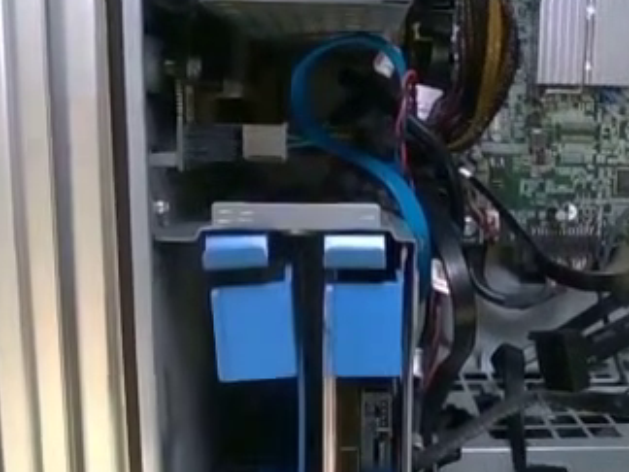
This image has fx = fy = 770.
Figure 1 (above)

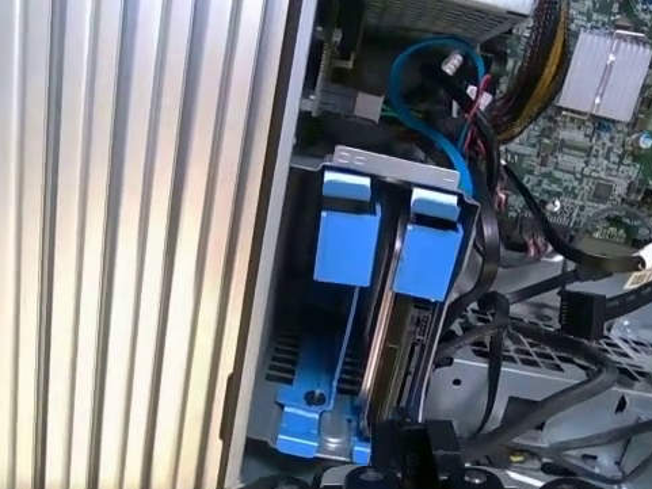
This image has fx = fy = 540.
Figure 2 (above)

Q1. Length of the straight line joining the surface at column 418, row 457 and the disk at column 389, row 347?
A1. Best guess: 6 cm.

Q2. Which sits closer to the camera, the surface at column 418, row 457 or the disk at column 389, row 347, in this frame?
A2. Looks like the surface at column 418, row 457.

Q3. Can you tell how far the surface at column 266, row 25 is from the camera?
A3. Around 32 cm.

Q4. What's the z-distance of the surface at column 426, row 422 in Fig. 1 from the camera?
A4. Approximately 26 cm.

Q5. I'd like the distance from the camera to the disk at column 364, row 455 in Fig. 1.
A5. It's roughly 22 cm from the lens.

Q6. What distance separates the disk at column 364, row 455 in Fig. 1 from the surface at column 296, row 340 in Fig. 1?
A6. It's about 4 cm.

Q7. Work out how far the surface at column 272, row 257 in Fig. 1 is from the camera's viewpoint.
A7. It's roughly 21 cm from the lens.

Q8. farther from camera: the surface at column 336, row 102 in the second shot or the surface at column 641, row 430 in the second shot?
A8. The surface at column 641, row 430 in the second shot sits farther back.

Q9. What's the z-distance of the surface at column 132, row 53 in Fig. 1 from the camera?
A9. Roughly 19 cm.

